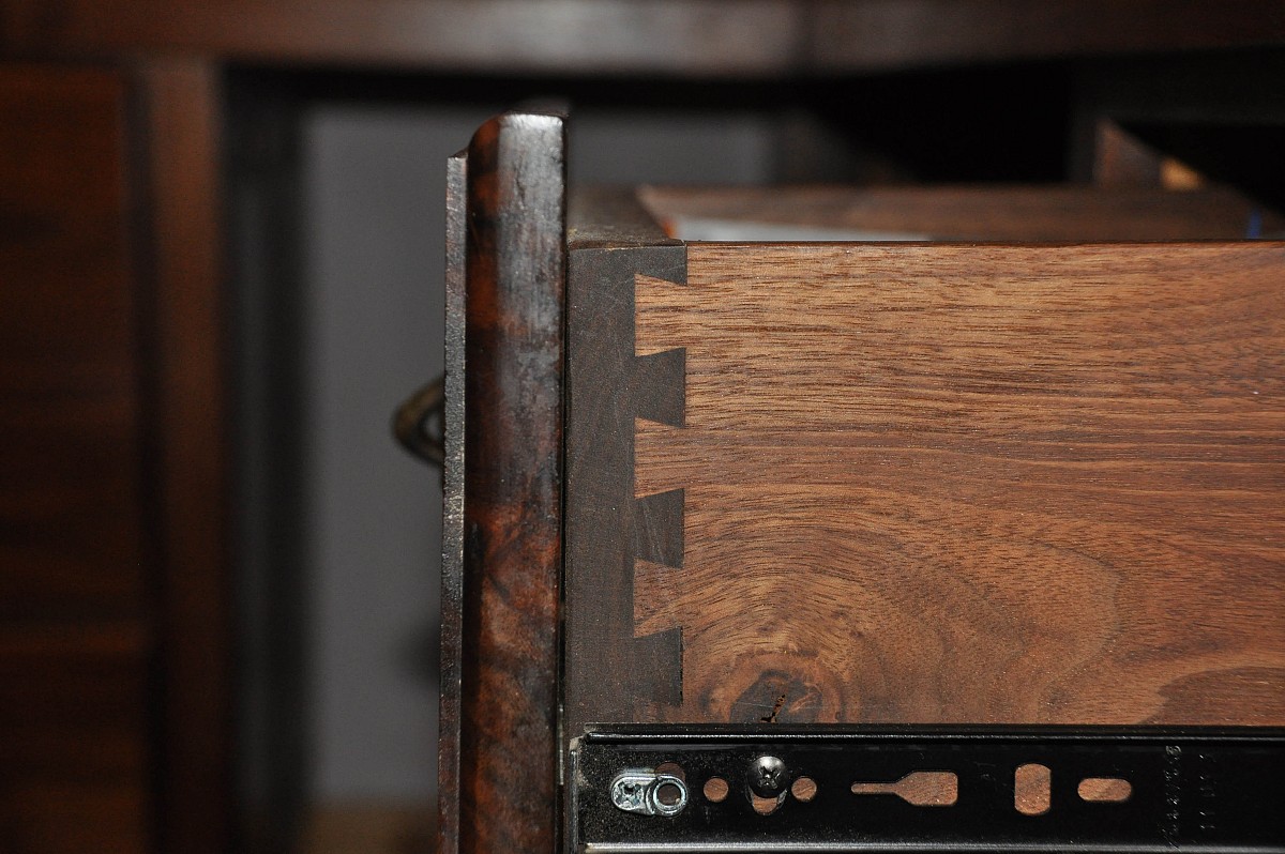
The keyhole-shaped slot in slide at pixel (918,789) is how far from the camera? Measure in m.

0.455 m

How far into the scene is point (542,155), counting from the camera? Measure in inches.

16.8 in

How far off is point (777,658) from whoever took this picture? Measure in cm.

44.7 cm

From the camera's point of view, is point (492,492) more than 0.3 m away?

Yes

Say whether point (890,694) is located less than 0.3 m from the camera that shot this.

No

